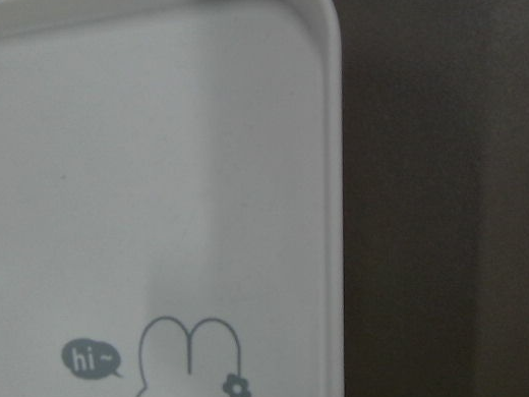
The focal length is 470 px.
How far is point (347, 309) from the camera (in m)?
0.176
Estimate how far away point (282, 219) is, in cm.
16.7
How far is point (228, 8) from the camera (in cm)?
16.8
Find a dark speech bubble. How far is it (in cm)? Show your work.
Location: (91, 359)
Edges: (91, 340), (91, 379)
Size in the image = 379 - 340 = 39 px
Real size: about 1.6 cm
Distance = focal length * real size / size in the image = 470 * 1.6 / 39 = 19.3 cm
